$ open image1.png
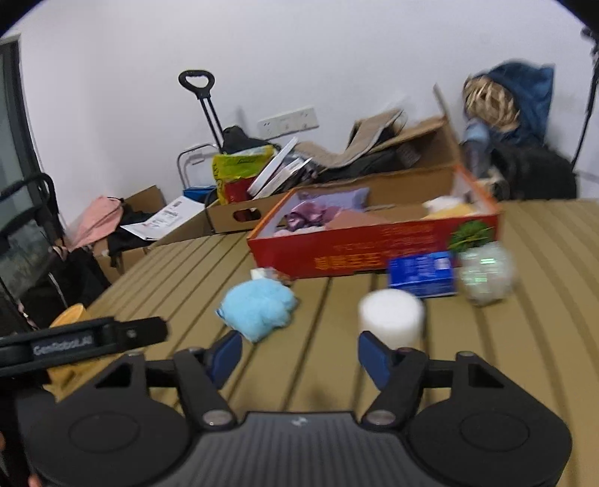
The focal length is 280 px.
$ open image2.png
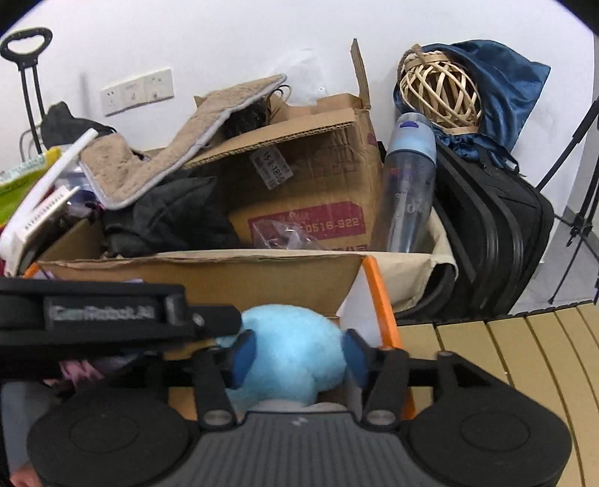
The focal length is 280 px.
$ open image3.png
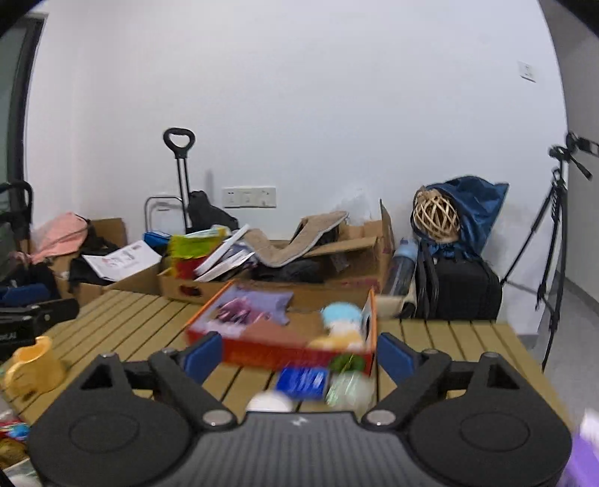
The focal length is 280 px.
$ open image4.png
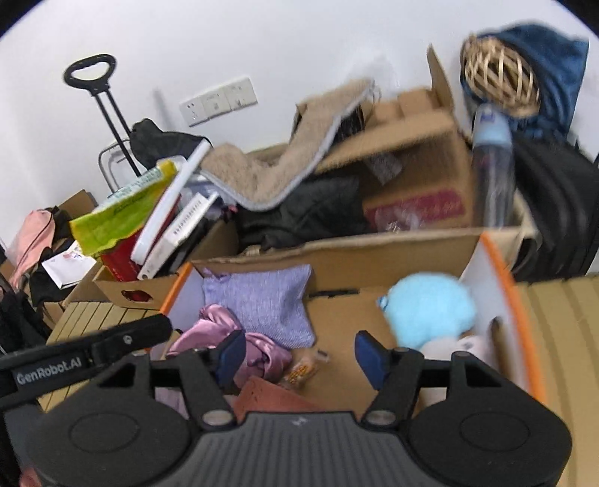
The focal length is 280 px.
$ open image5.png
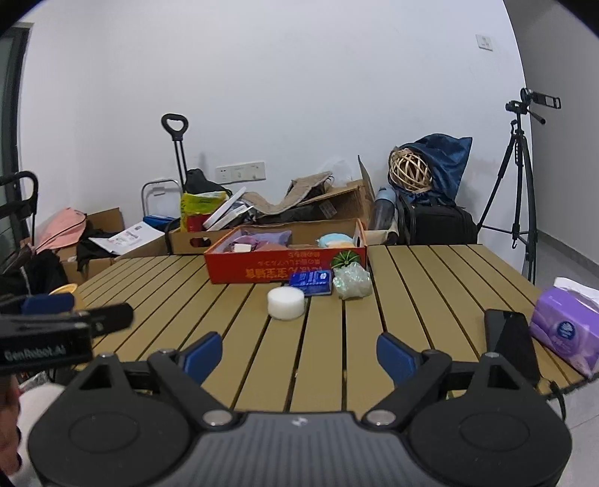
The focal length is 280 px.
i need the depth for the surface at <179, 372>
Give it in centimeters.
7.5 cm

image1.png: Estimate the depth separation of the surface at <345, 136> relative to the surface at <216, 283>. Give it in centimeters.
54.3 cm

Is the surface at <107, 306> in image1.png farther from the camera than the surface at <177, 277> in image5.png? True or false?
False

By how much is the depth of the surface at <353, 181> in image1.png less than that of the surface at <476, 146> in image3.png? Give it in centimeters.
38.5 cm

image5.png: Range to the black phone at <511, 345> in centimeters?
28.4 cm

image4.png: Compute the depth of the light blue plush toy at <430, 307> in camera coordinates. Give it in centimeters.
21.9 cm

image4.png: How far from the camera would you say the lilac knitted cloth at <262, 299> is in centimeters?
28.3 cm

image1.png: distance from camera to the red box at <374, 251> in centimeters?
33.1 cm

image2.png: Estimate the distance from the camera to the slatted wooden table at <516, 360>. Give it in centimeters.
18.7 cm

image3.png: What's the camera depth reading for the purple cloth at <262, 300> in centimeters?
62.6 cm

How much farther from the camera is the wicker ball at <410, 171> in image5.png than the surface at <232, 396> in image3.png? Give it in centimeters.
60.3 cm

